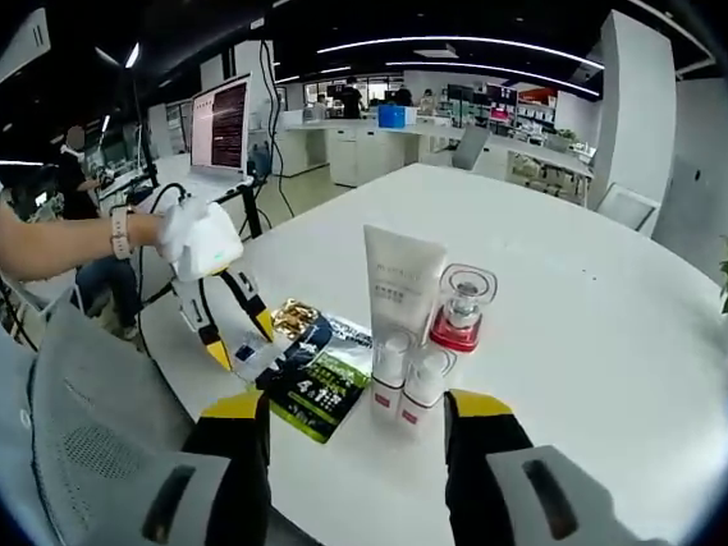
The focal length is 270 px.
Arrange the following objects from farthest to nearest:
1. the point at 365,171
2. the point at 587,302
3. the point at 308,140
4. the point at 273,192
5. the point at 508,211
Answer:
the point at 308,140 → the point at 273,192 → the point at 365,171 → the point at 508,211 → the point at 587,302

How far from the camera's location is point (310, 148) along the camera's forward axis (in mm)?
3504

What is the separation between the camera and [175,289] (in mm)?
234

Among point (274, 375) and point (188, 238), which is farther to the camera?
point (274, 375)

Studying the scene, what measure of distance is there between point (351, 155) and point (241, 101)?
2.546 metres

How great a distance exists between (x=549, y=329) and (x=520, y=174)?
4188 mm

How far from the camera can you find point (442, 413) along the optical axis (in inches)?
9.63

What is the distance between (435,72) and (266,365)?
6.293 metres

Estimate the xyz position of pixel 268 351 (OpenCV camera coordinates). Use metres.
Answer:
(-0.122, 0.100, 0.318)

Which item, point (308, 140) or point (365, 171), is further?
point (308, 140)

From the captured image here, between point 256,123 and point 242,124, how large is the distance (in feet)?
12.170

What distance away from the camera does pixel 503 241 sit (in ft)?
1.758

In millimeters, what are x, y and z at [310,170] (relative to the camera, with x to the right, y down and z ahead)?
(-793, -1524, 3754)

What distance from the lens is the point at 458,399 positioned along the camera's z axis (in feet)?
0.314

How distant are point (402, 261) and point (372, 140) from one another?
2706 millimetres

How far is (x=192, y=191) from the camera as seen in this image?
500 mm

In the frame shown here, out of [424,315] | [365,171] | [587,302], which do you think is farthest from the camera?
[365,171]

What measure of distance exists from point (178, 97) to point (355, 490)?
601.9 centimetres

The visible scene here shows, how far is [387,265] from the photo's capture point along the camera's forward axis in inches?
7.29

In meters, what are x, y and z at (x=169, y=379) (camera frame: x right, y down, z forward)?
(-0.256, 0.140, 0.268)

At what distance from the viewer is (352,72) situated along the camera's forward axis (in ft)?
15.253

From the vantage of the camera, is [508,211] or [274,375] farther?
[508,211]

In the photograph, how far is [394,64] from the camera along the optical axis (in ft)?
14.805
